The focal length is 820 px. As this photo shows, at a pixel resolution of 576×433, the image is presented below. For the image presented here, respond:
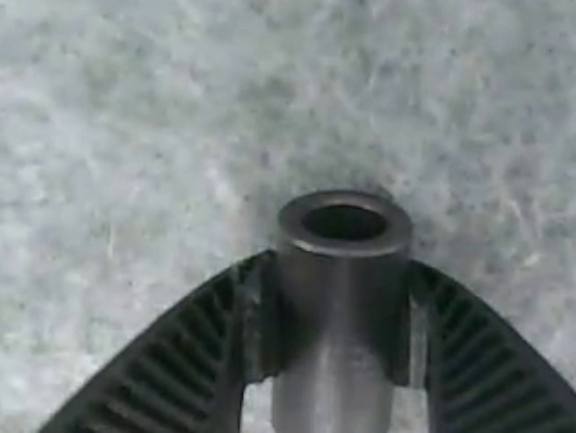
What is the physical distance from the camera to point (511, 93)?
11.2cm

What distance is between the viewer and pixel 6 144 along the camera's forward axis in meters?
0.125

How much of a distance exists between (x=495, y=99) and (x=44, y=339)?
80mm

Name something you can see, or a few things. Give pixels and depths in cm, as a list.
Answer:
- dark sleeve (335, 342): 11.2 cm

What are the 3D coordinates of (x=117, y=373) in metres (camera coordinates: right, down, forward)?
(-0.020, 0.018, 0.102)

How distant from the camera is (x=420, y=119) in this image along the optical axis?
0.377 ft

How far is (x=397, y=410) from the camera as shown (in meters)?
0.133

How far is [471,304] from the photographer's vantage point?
0.110 metres

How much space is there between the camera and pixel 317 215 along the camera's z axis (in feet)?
0.382

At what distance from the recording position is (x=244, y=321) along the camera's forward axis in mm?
114

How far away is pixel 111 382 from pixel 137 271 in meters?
0.031

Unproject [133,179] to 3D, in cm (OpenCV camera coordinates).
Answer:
(-2.3, -0.6, 12.5)

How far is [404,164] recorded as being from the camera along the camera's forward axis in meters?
0.118

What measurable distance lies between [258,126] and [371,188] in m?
0.019

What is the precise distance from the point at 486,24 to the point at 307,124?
0.095 feet
